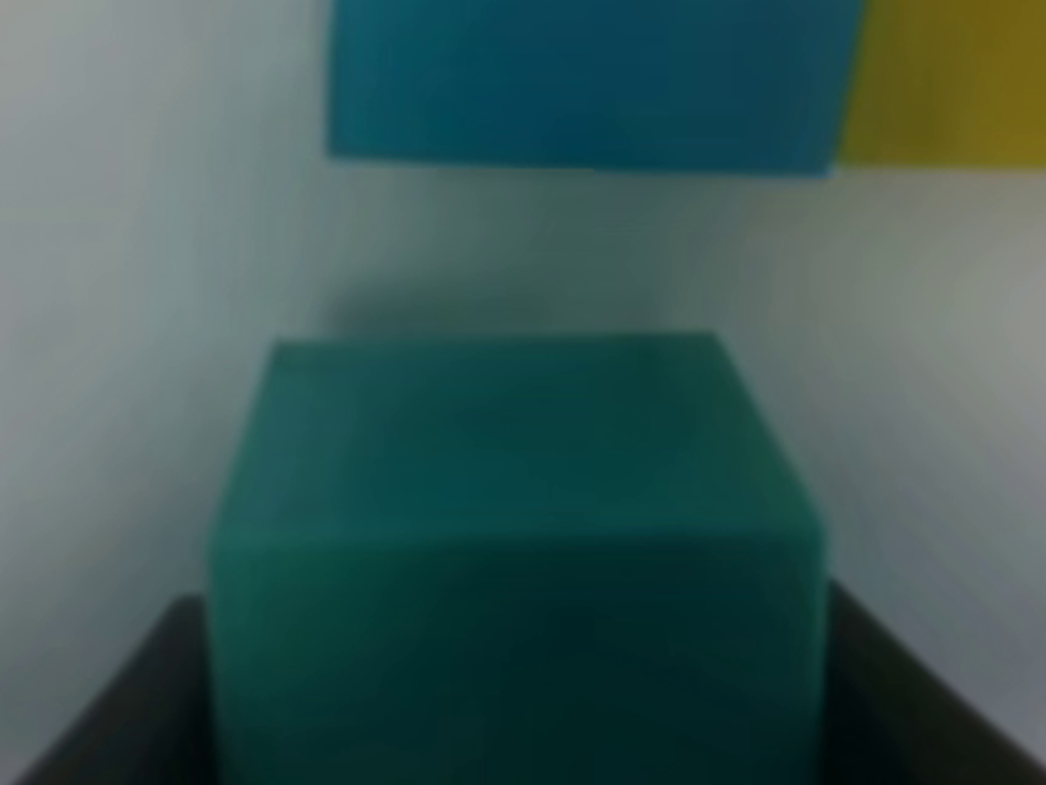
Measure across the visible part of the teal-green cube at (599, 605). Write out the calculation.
Real size: about 4.2 cm
Edge pixels: (211, 605), (824, 605)
Apparent size = 824 - 211 = 613 px
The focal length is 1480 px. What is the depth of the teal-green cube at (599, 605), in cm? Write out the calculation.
Depth = focal length * real size / apparent size = 1480 * 4.2 / 613 = 10.1 cm
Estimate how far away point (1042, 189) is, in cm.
15.6
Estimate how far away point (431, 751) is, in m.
0.102
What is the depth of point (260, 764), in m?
0.102
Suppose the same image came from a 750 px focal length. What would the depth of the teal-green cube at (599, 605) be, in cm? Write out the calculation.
Depth = focal length * real size / apparent size = 750 * 4.2 / 613 = 5.1 cm
